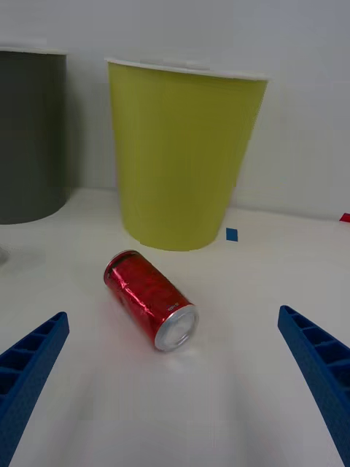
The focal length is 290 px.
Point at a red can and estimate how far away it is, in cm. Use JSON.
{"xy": [151, 299], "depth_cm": 26.4}
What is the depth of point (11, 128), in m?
0.36
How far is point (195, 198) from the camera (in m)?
0.36
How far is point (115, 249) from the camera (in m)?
0.40
